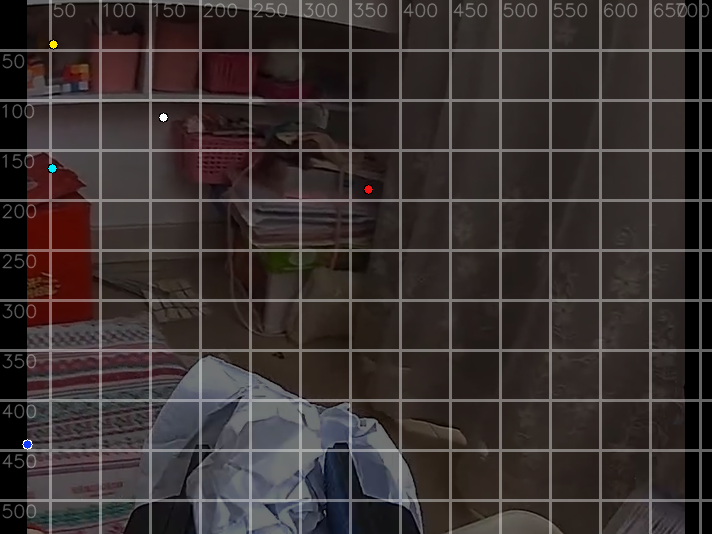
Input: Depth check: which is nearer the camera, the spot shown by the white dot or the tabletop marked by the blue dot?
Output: tabletop marked by the blue dot
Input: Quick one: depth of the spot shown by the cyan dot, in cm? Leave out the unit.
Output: 89.0
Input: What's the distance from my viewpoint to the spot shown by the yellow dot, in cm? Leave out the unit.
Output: 89.3
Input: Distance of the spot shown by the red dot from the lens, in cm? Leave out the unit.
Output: 100.2
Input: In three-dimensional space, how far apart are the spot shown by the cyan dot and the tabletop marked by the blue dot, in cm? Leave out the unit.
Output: 72.7
